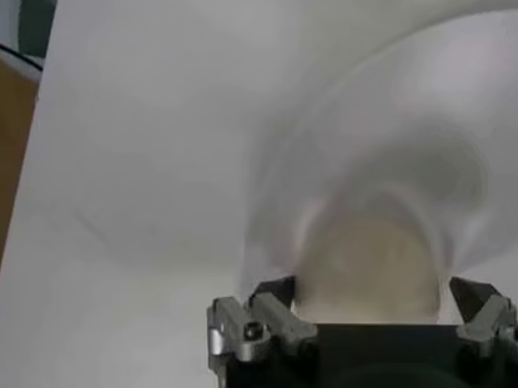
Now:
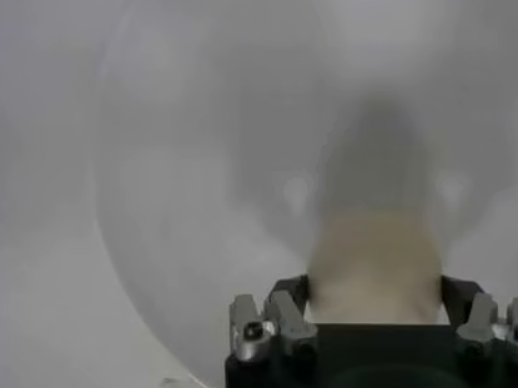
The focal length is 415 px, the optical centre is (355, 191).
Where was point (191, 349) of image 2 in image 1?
out of view
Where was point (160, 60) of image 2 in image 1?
[328, 160]
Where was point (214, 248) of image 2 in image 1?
hidden
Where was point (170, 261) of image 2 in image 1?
hidden
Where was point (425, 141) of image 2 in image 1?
out of view
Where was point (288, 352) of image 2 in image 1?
on the gripper
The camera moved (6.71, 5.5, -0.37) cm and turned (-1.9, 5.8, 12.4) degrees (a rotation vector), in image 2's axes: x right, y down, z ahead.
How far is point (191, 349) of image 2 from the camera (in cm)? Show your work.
Match in image 1: out of view, so can't triangulate
Depth by eye ≈ 24.7 cm
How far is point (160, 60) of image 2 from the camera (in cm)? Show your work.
Match in image 1: (328, 160)
Lens distortion: small
With the camera's turn undone = (328, 160) rotated by (1.9, -5.8, -12.4) degrees = (278, 157)
Shift in x = 278 - 160 = 118 px
Pixels from centre = 278 - 355 = -77 px
Depth = (focal length * move right - pixels from centre * move ahead) / shift = (415 * 6.71 - (-77) * (-0.37)) / 118 = (2784.65 - 28.49) / 118 = 2756.16 / 118 = 23.4 cm
